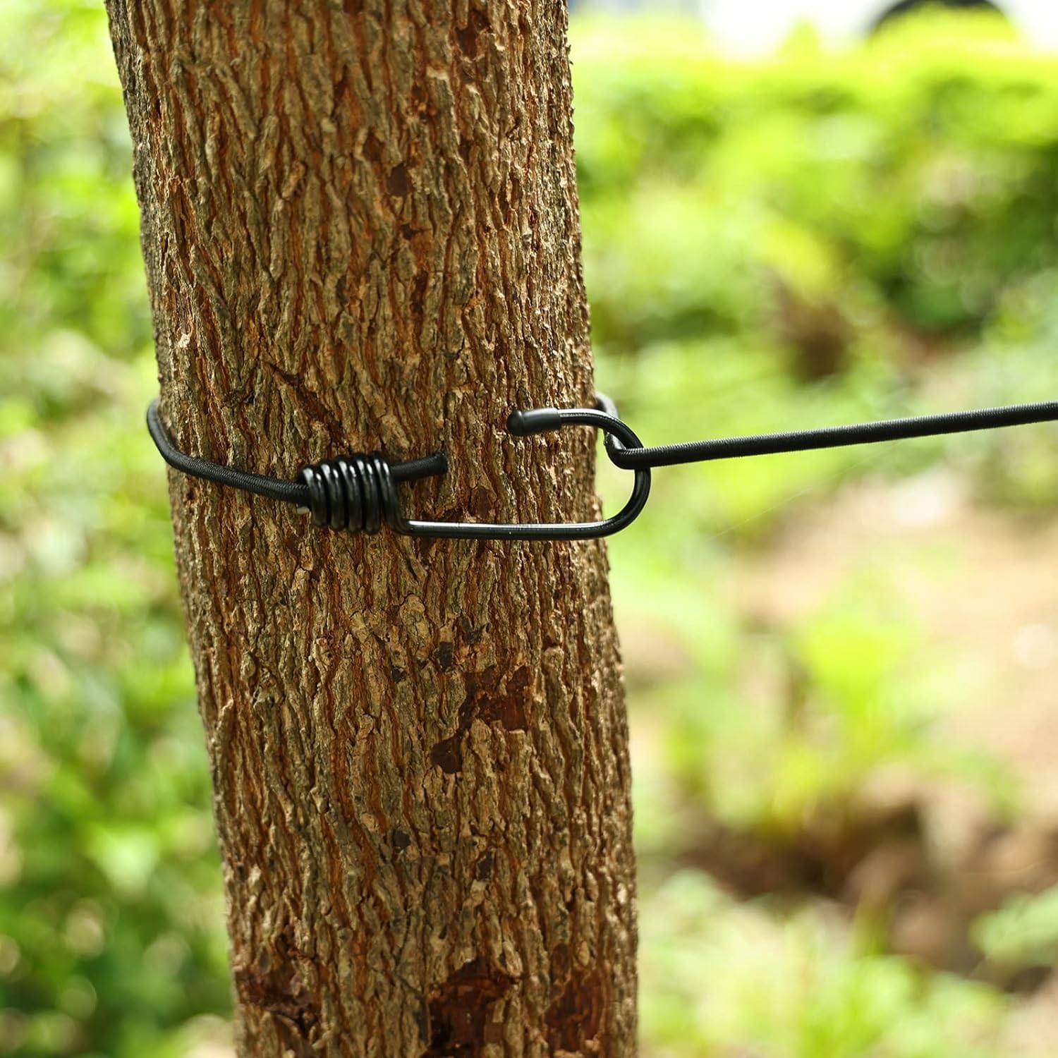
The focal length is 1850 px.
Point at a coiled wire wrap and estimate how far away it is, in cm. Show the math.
Position in the image: (351, 493)
Endpoints: (302, 480), (396, 501)
Size in the image = √((396 − 302)² + (501 − 480)²) = 96 px
True size ≈ 1.8 cm
Depth = focal length × true size / size in the image = 1850 × 1.8 / 96 = 34.7 cm
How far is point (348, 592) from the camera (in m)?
0.361
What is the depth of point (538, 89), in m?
0.352
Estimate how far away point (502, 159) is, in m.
0.347
